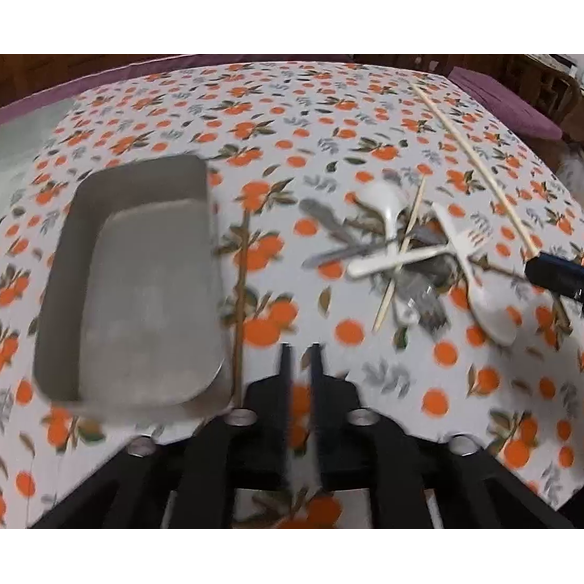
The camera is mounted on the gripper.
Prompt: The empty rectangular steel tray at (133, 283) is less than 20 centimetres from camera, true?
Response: nope

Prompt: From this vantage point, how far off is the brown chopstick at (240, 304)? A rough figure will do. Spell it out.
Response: twenty-four centimetres

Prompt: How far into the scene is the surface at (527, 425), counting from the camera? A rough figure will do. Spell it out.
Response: nineteen centimetres

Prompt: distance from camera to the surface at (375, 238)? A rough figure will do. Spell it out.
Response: twenty-eight centimetres

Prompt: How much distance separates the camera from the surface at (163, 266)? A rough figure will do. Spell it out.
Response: twenty-five centimetres

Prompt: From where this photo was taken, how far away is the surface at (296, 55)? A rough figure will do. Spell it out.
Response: eighty-nine centimetres

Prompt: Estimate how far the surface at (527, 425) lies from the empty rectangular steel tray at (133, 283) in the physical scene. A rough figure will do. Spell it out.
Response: thirty-three centimetres

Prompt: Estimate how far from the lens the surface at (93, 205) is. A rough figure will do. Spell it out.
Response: twenty-five centimetres

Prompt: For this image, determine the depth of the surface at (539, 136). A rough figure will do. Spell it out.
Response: seventy-nine centimetres

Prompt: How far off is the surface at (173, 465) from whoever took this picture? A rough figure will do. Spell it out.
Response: seven centimetres

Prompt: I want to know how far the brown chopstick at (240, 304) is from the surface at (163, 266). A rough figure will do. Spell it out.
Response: seven centimetres

